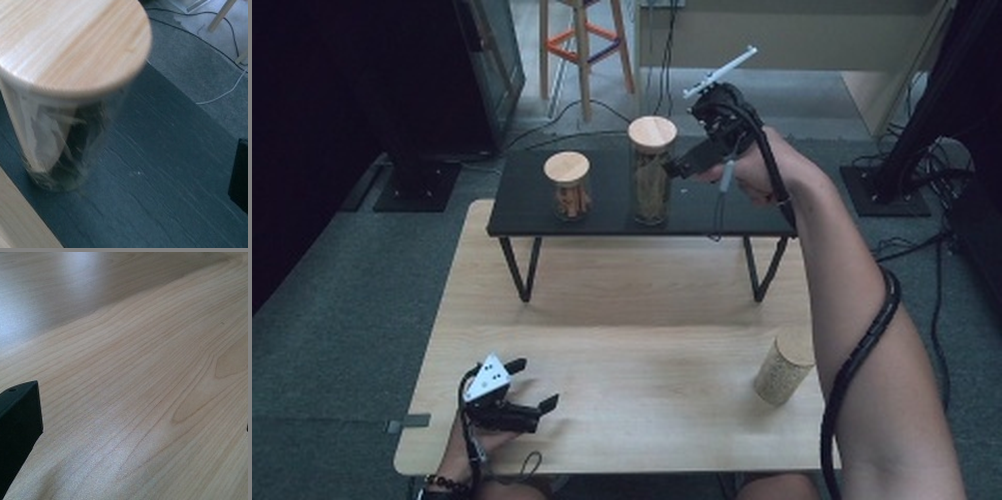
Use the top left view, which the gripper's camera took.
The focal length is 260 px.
the tall jar at pixel x=61, y=98 camera range	8.9 cm
the black shelf at pixel x=164, y=212 range from camera	23.5 cm
point x=223, y=34 depth from viewpoint	173.8 cm
point x=26, y=222/point x=45, y=152 closer to camera	point x=45, y=152
point x=196, y=21 observed depth	175.2 cm
est. distance the black shelf at pixel x=164, y=212 to the tall jar at pixel x=61, y=98	18.0 cm
depth to point x=174, y=122	28.1 cm
relative depth point x=123, y=197 wrt point x=17, y=104	12.9 cm
